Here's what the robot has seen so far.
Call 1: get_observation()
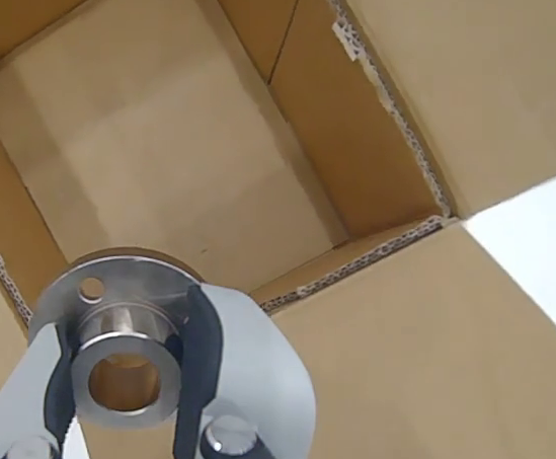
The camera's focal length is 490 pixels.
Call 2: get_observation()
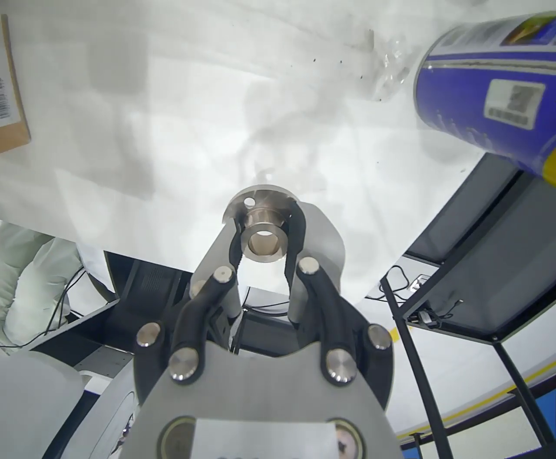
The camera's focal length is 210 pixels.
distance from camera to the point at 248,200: 12 cm.
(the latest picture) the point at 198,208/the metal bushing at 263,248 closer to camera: The metal bushing at 263,248.
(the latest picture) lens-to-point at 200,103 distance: 16 cm.
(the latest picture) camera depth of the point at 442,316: 55 cm.
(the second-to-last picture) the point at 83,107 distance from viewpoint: 41 cm.
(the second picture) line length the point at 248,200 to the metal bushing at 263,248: 3 cm.
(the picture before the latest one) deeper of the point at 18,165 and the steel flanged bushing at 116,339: The point at 18,165.
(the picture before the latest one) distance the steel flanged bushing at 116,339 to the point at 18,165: 36 cm.
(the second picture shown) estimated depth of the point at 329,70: 13 cm.
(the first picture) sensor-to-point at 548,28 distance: 26 cm.
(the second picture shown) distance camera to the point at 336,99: 14 cm.
